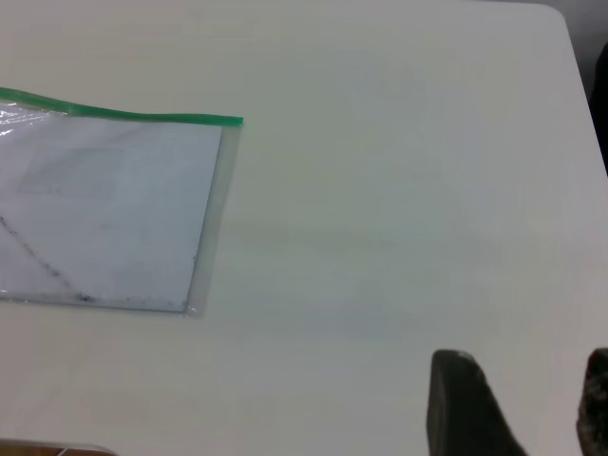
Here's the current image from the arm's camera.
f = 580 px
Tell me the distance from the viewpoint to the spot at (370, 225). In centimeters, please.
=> 55.8
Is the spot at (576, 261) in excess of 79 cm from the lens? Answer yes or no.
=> No.
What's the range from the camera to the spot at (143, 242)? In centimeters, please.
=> 54.7
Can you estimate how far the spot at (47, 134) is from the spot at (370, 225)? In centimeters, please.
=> 35.4
